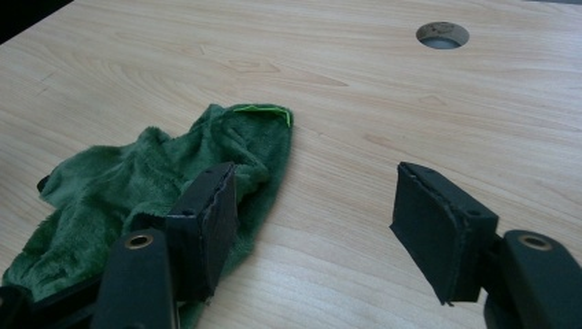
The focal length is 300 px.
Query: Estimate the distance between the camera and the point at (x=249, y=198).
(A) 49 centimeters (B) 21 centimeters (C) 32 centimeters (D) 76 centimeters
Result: B
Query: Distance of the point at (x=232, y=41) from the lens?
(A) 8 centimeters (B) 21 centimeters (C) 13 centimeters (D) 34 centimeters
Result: D
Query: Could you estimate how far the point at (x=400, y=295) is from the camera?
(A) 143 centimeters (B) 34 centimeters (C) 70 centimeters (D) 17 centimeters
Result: D
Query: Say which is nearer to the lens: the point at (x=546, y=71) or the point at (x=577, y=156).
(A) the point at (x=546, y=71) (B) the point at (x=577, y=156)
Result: B
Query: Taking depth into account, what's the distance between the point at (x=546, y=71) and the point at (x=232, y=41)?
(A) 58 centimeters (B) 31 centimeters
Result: B
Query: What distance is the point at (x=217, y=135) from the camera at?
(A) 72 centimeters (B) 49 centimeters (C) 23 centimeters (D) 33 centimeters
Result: C
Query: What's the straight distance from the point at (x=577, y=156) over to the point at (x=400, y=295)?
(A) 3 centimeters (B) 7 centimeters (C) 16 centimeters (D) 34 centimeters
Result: C
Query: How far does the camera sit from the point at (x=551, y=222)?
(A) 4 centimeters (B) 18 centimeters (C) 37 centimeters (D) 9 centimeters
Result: B
